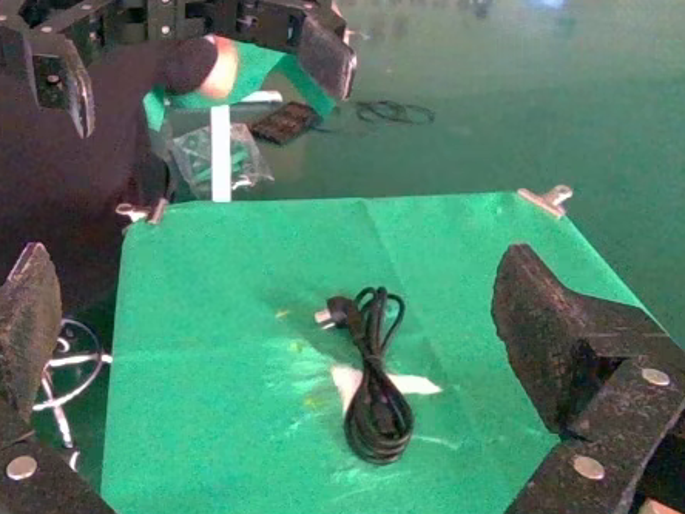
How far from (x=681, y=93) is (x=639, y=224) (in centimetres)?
100.9

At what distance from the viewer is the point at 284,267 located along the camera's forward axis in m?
0.814

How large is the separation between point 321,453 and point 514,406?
195 millimetres

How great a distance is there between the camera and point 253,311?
74.5 cm

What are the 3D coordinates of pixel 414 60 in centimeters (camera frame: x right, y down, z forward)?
(29.1, -82.6, 287.5)

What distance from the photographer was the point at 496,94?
265.8 centimetres

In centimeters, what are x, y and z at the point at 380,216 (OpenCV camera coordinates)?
(4.6, -5.5, 91.8)

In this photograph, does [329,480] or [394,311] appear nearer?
[329,480]

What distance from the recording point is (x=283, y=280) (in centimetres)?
79.2

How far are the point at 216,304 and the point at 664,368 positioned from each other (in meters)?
0.666

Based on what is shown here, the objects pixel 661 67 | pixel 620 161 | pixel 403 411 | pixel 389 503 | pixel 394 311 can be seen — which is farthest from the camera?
pixel 661 67

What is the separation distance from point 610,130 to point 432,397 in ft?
6.765

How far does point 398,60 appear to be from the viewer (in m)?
2.869

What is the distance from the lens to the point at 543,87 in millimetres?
2726

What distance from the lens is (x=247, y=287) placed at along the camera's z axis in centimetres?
77.6

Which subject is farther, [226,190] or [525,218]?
[226,190]

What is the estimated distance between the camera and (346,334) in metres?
0.735

